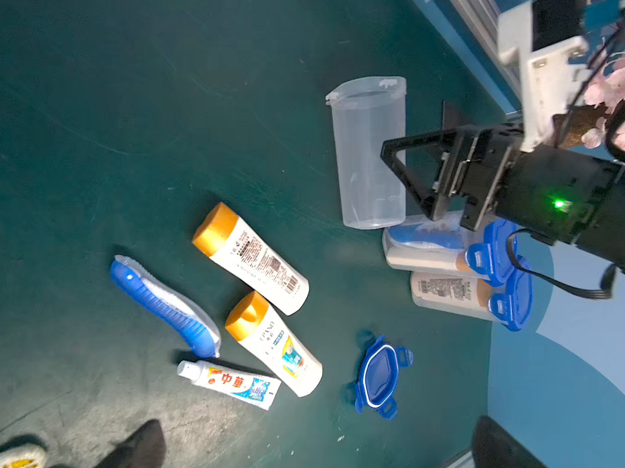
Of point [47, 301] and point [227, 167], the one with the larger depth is point [227, 167].
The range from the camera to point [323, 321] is 14 inches.
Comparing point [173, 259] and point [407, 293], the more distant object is point [407, 293].
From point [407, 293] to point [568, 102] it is 12 inches.
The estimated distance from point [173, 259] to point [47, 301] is 3 inches.
